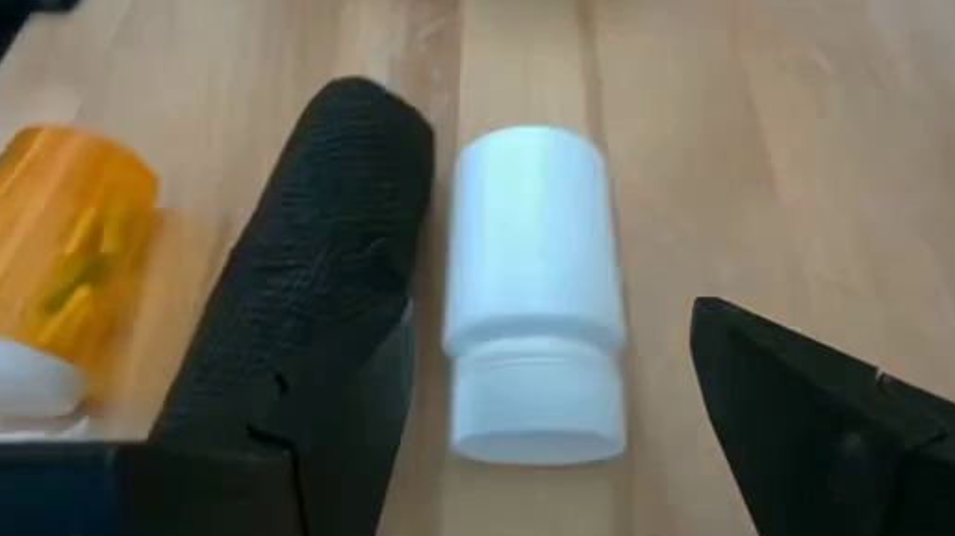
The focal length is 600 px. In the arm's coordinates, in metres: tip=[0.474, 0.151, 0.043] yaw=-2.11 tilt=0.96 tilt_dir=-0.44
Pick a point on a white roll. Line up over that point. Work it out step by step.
White roll: at (533, 318)
Where the gripper would land: (552, 332)
Gap right in the image ≈ -0.003 m
Gap up in the image ≈ 0.003 m
Image right, in the arm's axes = (cos(yaw), sin(yaw)) = (cos(-2.11), sin(-2.11)) = (-0.513, -0.858)
Image up, in the arm's axes = (-sin(yaw), cos(yaw)) = (0.858, -0.513)
Move = gap right · image right + gap up · image up = -0.003 · (-0.513, -0.858) + 0.003 · (0.858, -0.513) = (0.004, 0.001) m
Target = tip + move = (0.474, 0.151) + (0.004, 0.001) = (0.478, 0.152) m
Distance to move = √(0.004² + 0.001²) = 0.004 m
Already lined up (within 0.02 m)? 0.004 < 0.02, so yes
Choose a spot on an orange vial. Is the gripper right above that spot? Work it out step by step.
Orange vial: at (25, 243)
Where the gripper would land: (552, 332)
Gap right in the image ≈ -0.129 m
Gap up in the image ≈ 0.031 m
Image right, in the arm's axes = (cos(yaw), sin(yaw)) = (cos(-2.11), sin(-2.11)) = (-0.513, -0.858)
Image up, in the arm's axes = (-sin(yaw), cos(yaw)) = (0.858, -0.513)
Move = gap right · image right + gap up · image up = -0.129 · (-0.513, -0.858) + 0.031 · (0.858, -0.513) = (0.093, 0.095) m
Target = tip + move = (0.474, 0.151) + (0.093, 0.095) = (0.567, 0.246) m
Distance to move = √(0.093² + 0.095²) = 0.133 m
Lined up (within 0.02 m)? 0.133 ≥ 0.02, so no
